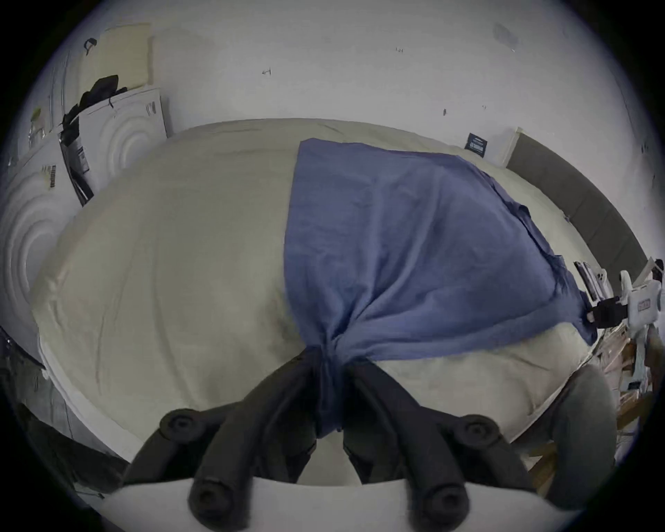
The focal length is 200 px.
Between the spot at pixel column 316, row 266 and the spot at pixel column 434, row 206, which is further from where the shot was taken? The spot at pixel column 434, row 206, by depth.
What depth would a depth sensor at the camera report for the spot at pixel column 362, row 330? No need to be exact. Looks like 14 centimeters.
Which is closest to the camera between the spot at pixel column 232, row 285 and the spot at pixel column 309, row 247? The spot at pixel column 232, row 285 is closest.
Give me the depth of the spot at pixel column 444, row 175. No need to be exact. Close to 35 centimeters.
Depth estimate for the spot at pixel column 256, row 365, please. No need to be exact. The camera is 12 centimeters from the spot at pixel column 256, row 365.
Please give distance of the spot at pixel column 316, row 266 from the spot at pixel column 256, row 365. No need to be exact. Close to 10 centimeters.
